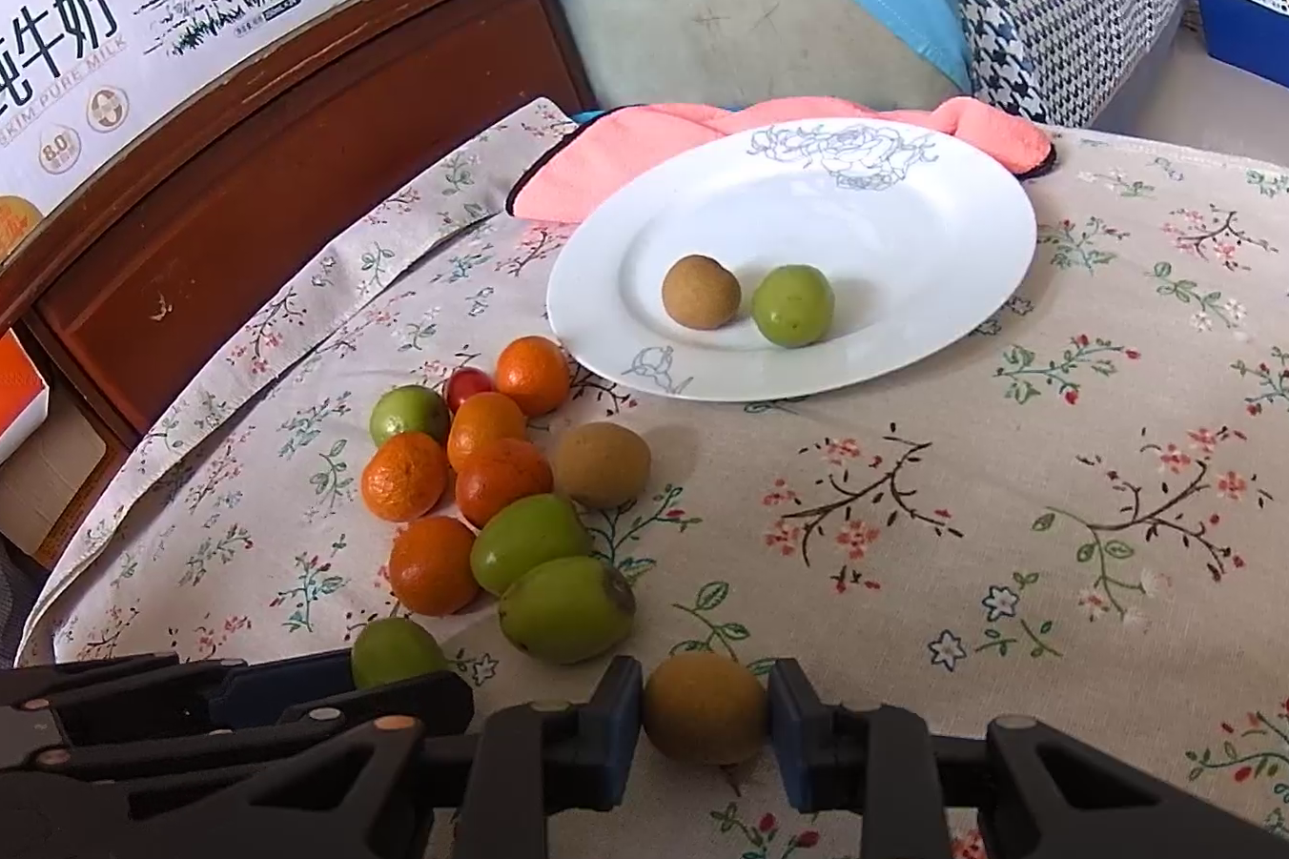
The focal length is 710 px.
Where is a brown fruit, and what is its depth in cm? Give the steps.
Position in the image: (705, 705)
Edges: (705, 651), (705, 766)
Apparent size = 766 − 651 = 115 px
Physical size ≈ 2.2 cm
Depth = focal length × physical size ÷ apparent size = 710 × 2.2 ÷ 115 = 13.6 cm
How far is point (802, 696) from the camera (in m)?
0.112
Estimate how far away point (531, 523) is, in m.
0.199
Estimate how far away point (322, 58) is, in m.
0.339
